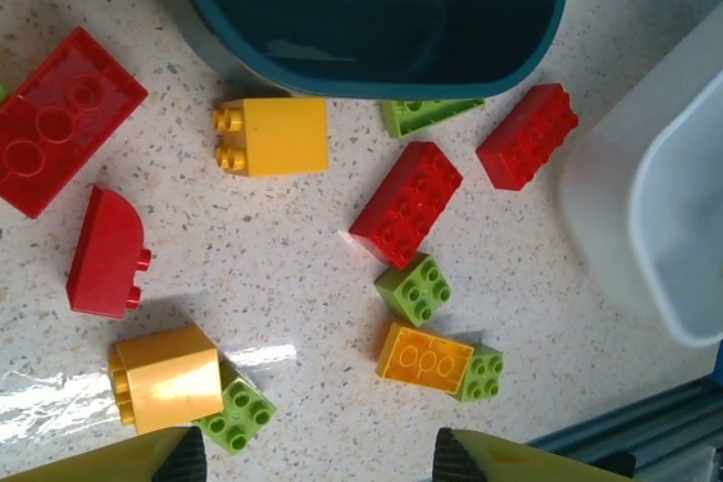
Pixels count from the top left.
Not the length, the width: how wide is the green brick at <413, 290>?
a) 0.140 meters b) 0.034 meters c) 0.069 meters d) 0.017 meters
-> b
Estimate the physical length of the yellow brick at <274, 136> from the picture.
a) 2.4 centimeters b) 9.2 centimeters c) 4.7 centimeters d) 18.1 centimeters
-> c
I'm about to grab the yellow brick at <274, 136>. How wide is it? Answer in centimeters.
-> 3.0 centimeters.
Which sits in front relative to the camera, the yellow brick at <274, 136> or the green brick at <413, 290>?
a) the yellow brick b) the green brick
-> a
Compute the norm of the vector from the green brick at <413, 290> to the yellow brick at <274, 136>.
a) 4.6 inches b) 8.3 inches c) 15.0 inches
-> a
